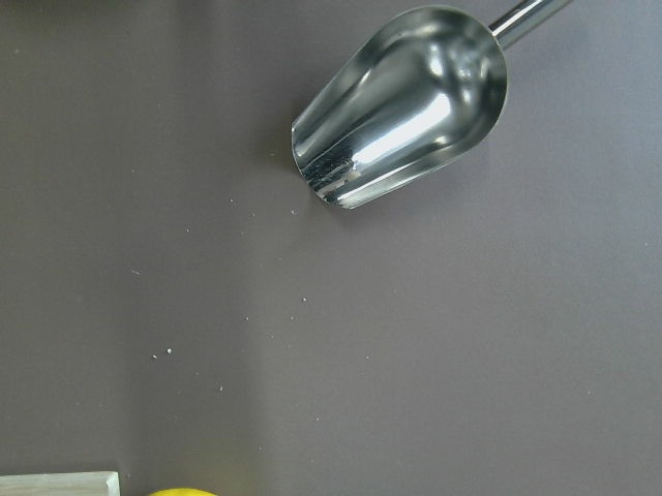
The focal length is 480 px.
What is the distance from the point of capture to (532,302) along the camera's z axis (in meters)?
0.348

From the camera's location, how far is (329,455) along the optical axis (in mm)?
346

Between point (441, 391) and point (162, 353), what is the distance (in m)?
0.202

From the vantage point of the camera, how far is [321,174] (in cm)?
33.0

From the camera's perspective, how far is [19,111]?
335 millimetres

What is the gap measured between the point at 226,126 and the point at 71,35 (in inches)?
4.91

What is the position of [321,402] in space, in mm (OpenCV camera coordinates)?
(-8, 113, 345)

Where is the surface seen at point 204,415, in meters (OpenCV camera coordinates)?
(-0.092, 0.122, 0.343)

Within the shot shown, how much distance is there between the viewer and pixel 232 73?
33.9 cm

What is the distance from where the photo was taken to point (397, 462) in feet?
1.139

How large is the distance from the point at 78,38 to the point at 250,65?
122mm

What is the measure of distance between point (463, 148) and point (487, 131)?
1.8cm

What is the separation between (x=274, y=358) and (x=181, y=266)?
93mm

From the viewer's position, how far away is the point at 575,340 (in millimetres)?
349

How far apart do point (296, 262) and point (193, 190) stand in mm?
89

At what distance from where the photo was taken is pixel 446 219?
13.59 inches

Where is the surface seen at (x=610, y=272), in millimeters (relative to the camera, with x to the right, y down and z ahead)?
(204, 19, 349)

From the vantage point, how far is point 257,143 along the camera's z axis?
1.116ft
